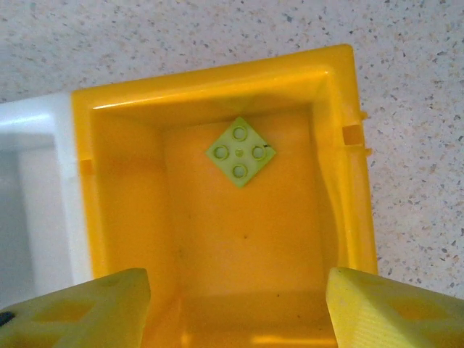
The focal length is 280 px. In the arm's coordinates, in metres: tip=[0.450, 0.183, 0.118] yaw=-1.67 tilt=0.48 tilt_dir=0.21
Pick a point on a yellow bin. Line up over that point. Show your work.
Yellow bin: pixel (237, 259)
Going straight down, the gripper lands at: (259, 228)
Gap right in the picture ~ -0.015 m
Gap up in the picture ~ -0.021 m
Picture right, in the arm's axes = (cos(yaw), sin(yaw)) = (cos(-1.67), sin(-1.67)) = (-0.099, -0.995)
Picture up, in the arm's axes = (-sin(yaw), cos(yaw)) = (0.995, -0.099)
Move = gap right * picture right + gap up * picture up = -0.015 * (-0.099, -0.995) + (-0.021) * (0.995, -0.099) = (-0.019, 0.017) m
Goal = tip + move = (0.450, 0.183) + (-0.019, 0.017) = (0.431, 0.200) m
Distance to move = sqrt((-0.019)**2 + 0.017**2) = 0.025 m
Lined up before the move (within 0.02 m)? 0.025 >= 0.02, so no
